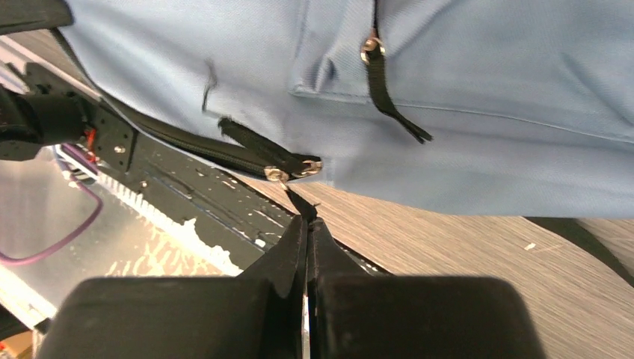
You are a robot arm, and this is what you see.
Input: How far is the spot at (417, 124) from the spot at (24, 52)?
A: 54 centimeters B: 32 centimeters
Output: A
Input: How much distance lies between the spot at (157, 307) and the spot at (57, 298), point to point?
A: 9 centimeters B: 77 centimeters C: 18 centimeters D: 37 centimeters
Output: B
Input: camera to the spot at (45, 172) distance pls
A: 76 centimeters B: 50 centimeters
Output: B
Input: For this image, determine the depth of the spot at (413, 222).
A: 20 centimeters B: 31 centimeters
Output: B
Input: what is distance of the spot at (24, 52) to the camera
A: 44 centimeters B: 21 centimeters
Output: A
